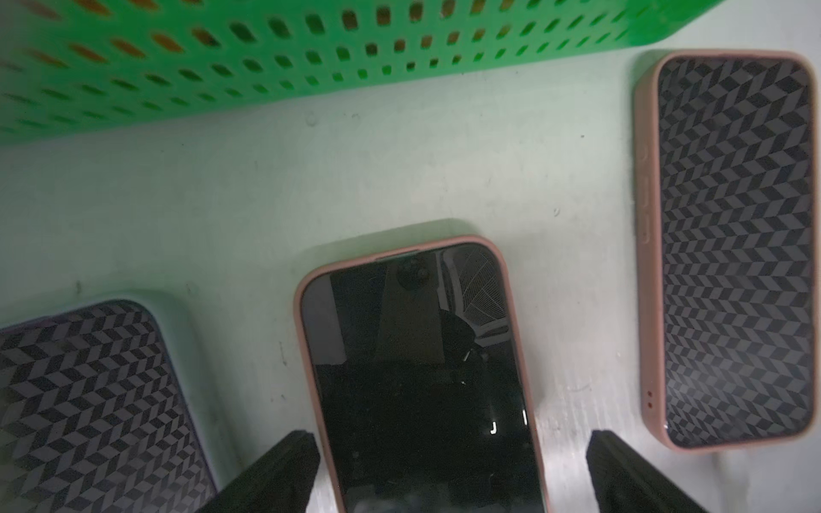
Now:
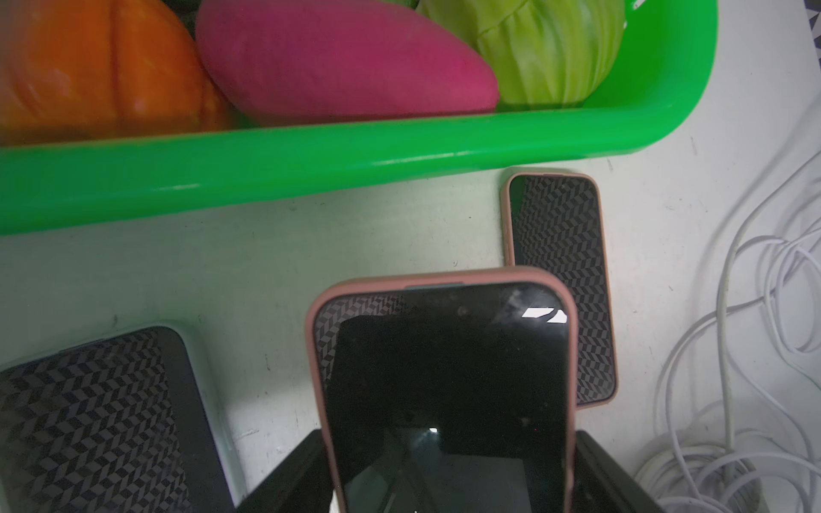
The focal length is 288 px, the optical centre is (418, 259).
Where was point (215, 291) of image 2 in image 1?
[207, 249]
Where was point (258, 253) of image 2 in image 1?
[263, 193]
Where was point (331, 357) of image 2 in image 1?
moved
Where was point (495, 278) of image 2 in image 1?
moved
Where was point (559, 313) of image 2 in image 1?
moved
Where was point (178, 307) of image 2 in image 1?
[158, 271]
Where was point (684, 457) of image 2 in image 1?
out of view
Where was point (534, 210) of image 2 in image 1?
[698, 119]
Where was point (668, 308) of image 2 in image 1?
out of view
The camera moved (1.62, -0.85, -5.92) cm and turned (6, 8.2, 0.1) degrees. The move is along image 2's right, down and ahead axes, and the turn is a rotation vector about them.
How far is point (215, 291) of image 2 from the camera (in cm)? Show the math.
Match in image 1: (207, 249)
Lens distortion: small
Without the rotation = (207, 249) rotated by (-6, -8.2, -0.1) degrees = (135, 280)
Shift in x = 135 - 215 = -80 px
Pixels from centre = 135 - 418 = -283 px
Depth = (focal length · move right - pixels from centre · move ahead) / shift = (288 · 1.62 - (-283) · (-5.92)) / (-80) = (466.56 - 1675.36) / (-80) = -1208.8 / (-80) = 15.1 cm
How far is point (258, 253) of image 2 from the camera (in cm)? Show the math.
Match in image 1: (263, 193)
Lens distortion: small
Without the rotation = (263, 193) rotated by (-6, -8.2, -0.1) degrees = (209, 220)
Shift in x = 209 - 258 = -49 px
Pixels from centre = 209 - 418 = -209 px
Depth = (focal length · move right - pixels from centre · move ahead) / shift = (288 · 1.62 - (-209) · (-5.92)) / (-49) = (466.56 - 1237.28) / (-49) = -770.72 / (-49) = 15.7 cm
